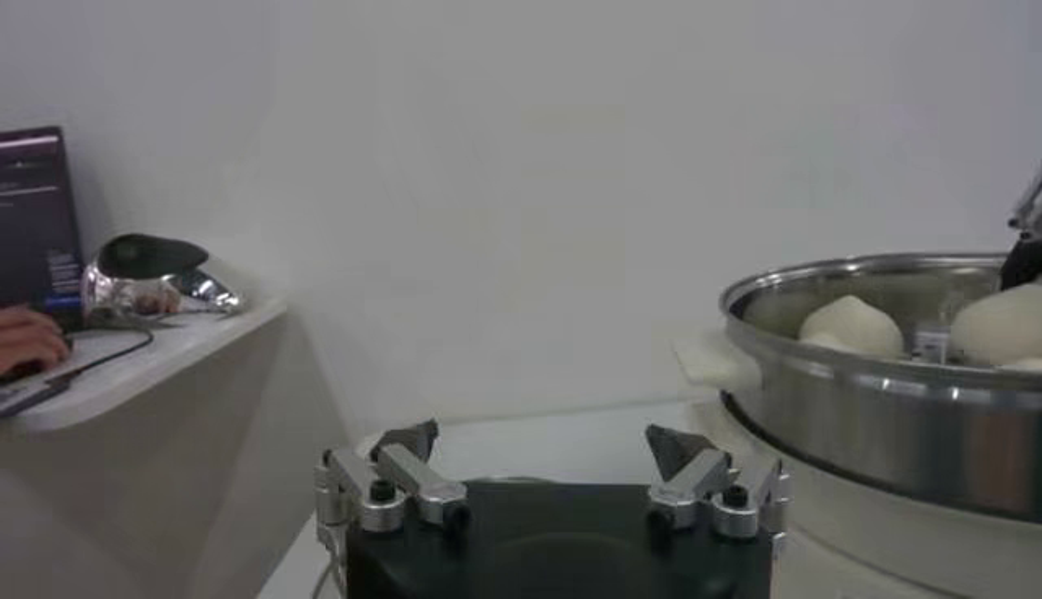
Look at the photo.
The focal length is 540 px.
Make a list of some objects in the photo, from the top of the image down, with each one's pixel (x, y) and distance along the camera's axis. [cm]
white steamed bun: [845, 324], 42.6 cm
white steamed bun: [1005, 327], 36.5 cm
metal steamer pot: [935, 427], 25.0 cm

